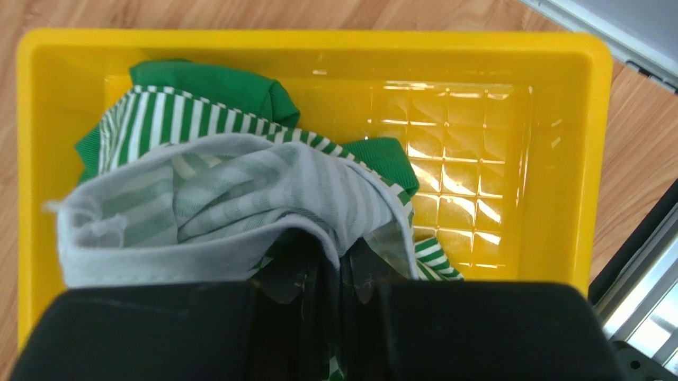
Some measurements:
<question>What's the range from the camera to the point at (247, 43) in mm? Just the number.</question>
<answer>214</answer>
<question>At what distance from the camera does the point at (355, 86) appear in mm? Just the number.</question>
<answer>258</answer>
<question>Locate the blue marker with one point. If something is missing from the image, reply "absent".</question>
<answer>absent</answer>
